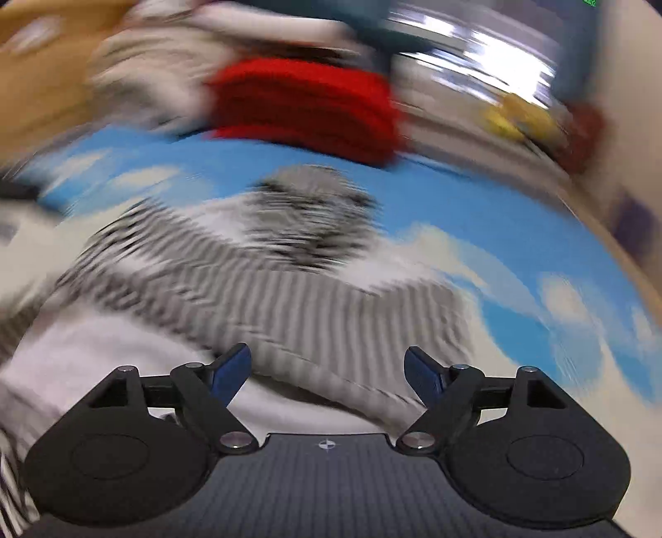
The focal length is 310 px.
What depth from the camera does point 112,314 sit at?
26.6 cm

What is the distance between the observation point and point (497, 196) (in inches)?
32.35

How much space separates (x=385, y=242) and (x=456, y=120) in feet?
3.19

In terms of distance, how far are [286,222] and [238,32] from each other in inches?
28.65

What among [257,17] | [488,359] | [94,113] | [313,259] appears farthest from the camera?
[94,113]

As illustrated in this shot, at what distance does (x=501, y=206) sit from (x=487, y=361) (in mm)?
605

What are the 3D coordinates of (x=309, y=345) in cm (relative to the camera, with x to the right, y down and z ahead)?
(-1.9, 6.4, 28.7)

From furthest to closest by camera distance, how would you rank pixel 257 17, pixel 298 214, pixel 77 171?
pixel 257 17 → pixel 77 171 → pixel 298 214

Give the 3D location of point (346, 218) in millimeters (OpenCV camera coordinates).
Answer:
(27, -94, 483)

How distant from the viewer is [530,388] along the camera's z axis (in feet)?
0.25

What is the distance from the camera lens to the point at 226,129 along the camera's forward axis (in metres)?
0.80

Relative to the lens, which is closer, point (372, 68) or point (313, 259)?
point (313, 259)

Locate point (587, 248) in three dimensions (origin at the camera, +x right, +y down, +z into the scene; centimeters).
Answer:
(78.8, -9.0, 69.9)

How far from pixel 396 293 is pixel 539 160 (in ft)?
3.93

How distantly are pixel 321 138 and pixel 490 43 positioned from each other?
169.7 cm

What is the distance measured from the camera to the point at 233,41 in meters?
0.71

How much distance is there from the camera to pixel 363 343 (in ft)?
0.99

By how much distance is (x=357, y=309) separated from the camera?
13.35 inches

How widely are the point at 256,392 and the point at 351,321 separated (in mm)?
126

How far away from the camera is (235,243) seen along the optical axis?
40.8 centimetres

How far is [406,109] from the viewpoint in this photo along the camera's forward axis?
1.09m

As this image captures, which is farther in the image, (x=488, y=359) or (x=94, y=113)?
(x=94, y=113)
